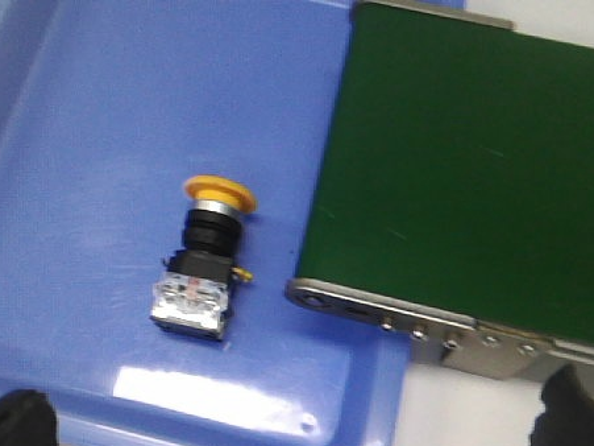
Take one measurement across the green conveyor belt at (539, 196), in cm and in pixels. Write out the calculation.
Real size ≈ 16.5 cm
Edge pixels: (496, 376), (575, 47)
Size in pixels = √((575 − 496)² + (376 − 47)²) = 338 px
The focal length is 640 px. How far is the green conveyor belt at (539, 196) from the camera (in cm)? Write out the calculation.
Distance = focal length × real size ÷ size in pixels = 640 × 16.5 ÷ 338 = 31.2 cm
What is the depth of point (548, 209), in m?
0.29
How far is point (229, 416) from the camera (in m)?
0.32
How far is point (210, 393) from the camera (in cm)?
32.1
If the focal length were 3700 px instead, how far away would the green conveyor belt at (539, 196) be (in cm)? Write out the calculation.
Distance = focal length × real size ÷ size in pixels = 3700 × 16.5 ÷ 338 = 180.6 cm
